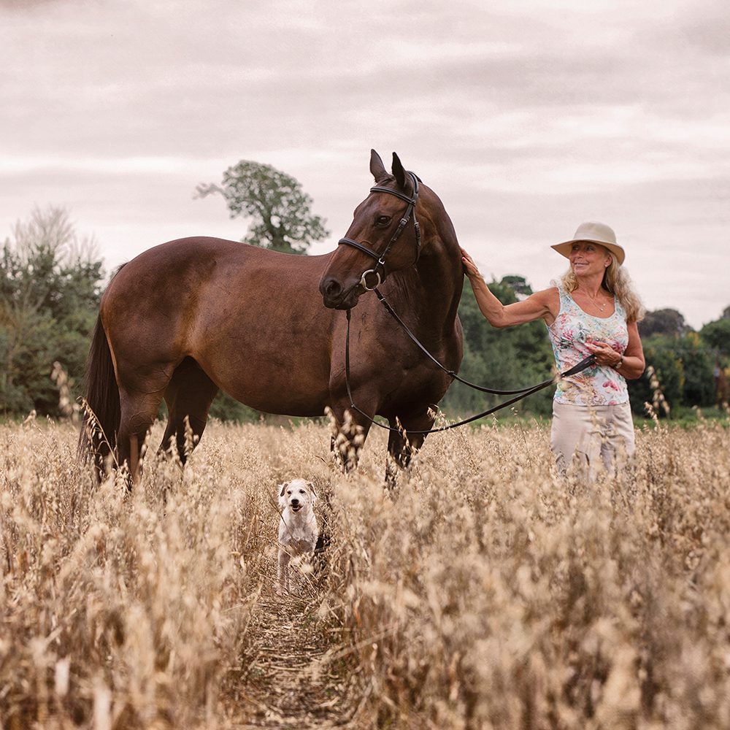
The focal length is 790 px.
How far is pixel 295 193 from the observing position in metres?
27.7

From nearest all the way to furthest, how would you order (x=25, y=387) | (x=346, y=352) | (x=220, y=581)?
1. (x=220, y=581)
2. (x=346, y=352)
3. (x=25, y=387)

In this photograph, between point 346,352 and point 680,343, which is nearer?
point 346,352

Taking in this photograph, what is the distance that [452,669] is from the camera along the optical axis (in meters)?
2.24

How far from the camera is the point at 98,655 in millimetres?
2578

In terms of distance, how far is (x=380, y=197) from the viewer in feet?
15.9

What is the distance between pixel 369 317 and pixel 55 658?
3.27 m

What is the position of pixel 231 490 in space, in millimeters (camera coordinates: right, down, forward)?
(-792, 745, 4668)

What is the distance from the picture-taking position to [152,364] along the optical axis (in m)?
6.56

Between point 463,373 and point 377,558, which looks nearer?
point 377,558

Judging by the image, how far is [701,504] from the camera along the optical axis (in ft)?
10.1

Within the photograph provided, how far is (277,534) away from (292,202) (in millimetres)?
22193

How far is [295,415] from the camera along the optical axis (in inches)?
249

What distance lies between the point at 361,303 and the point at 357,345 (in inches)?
12.5

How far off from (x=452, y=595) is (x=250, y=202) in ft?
86.0

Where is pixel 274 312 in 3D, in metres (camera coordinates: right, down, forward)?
(-0.69, -0.40, 5.95)

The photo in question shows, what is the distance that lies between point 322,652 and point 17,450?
324cm

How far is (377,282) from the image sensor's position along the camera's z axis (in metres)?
4.84

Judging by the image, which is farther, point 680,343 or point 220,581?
point 680,343

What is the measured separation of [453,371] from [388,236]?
3.70ft

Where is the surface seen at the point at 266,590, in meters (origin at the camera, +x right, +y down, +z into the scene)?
(-0.64, 1.46, 5.13)

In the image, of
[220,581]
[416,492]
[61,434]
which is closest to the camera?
[220,581]

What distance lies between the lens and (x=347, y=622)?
3.43m
